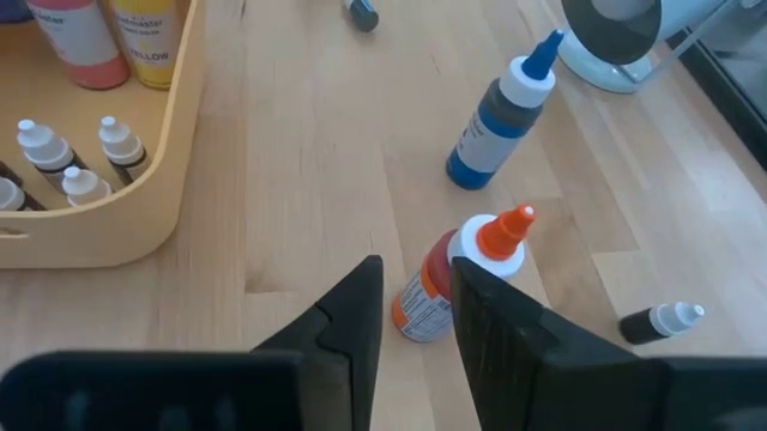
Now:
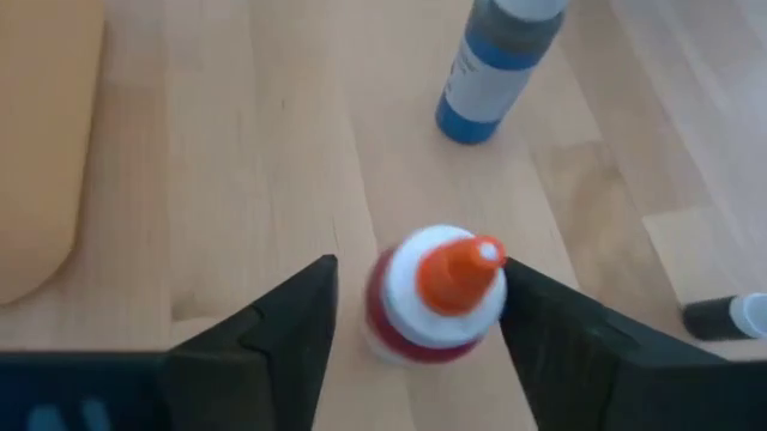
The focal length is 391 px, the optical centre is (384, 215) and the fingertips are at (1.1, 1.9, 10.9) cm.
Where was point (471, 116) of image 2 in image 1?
[476, 168]
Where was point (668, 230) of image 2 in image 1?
[609, 265]
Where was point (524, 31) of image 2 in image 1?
[518, 113]
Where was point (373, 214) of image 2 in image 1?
[399, 231]
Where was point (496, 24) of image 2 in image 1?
[500, 106]
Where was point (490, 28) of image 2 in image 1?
[496, 108]
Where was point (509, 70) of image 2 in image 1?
[506, 137]
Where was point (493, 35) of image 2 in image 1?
[497, 113]
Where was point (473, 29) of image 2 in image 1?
[485, 107]
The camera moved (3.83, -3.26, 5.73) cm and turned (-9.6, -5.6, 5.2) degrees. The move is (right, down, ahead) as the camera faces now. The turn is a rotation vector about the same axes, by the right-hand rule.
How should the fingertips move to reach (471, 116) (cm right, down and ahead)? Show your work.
In image 1: (476, 168)
Lens distortion: small
Without the rotation = (476, 168) rotated by (9.6, 5.6, -5.2) degrees = (514, 87)
Disparity in x = 514 - 471 = 43 px
Pixels from centre = 514 - 384 = 130 px
Depth = (focal length * move right - pixels from centre * move ahead) / disparity = (391 * 3.83 - 130 * 5.73) / 43 = (1497.53 - 744.9) / 43 = 752.63 / 43 = 17.5 cm
Right of the camera = (x - centre x) * depth / focal length = (471 - 384) * 17.5 / 391 = 3.9 cm
Down from the camera = (y - centre y) * depth / focal length = (116 - 215) * 17.5 / 391 = -4.4 cm
Offset = (right, down, depth) - fingertips = (3.9, -4.4, 17.5) - (1.1, 1.9, 10.9) = (2.8, -6.3, 6.6) cm
Would the fingertips close on that exact spot? no
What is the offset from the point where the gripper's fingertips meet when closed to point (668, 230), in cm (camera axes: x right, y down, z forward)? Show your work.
In image 1: (609, 265)
Lens distortion: small
Without the rotation = (609, 265) rotated by (9.6, 5.6, -5.2) degrees = (663, 177)
Disparity in y = 177 - 230 = -53 px
Pixels from centre = 177 - 215 = -38 px
Depth = (focal length * move down - pixels from centre * move ahead) / disparity = (391 * (-3.26) - (-38) * 5.73) / (-53) = (-1274.66 - (-217.74)) / (-53) = -1056.92 / (-53) = 19.9 cm
Right of the camera = (x - centre x) * depth / focal length = (668 - 384) * 19.9 / 391 = 14.5 cm
Down from the camera = (y - centre y) * depth / focal length = (230 - 215) * 19.9 / 391 = 0.8 cm
Offset = (right, down, depth) - fingertips = (14.5, 0.8, 19.9) - (1.1, 1.9, 10.9) = (13.4, -1.1, 9.0) cm
Would the fingertips close on that exact spot? no
